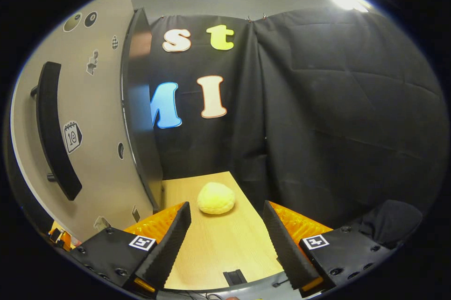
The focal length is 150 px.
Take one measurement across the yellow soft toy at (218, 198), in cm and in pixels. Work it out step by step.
Physical size ~ 16.9 cm
Edges: (197, 198), (235, 198)
Size in pixels = 235 - 197 = 38 px
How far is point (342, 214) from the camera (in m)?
0.537
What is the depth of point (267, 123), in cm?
92.1
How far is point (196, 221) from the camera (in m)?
0.590
